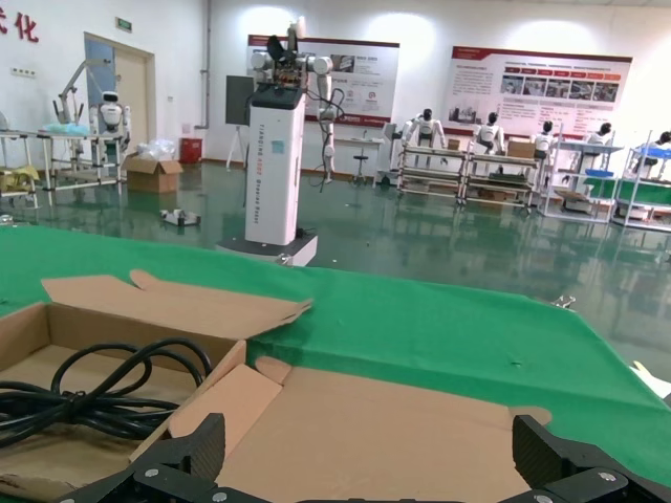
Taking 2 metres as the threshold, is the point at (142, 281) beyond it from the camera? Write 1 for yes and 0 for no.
0

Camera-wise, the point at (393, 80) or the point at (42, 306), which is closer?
the point at (42, 306)

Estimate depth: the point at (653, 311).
2.96 metres

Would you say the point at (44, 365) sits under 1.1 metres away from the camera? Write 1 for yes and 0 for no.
1

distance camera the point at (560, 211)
5.86 metres

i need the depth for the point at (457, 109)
6.40 metres

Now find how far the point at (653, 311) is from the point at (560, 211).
3.21 metres

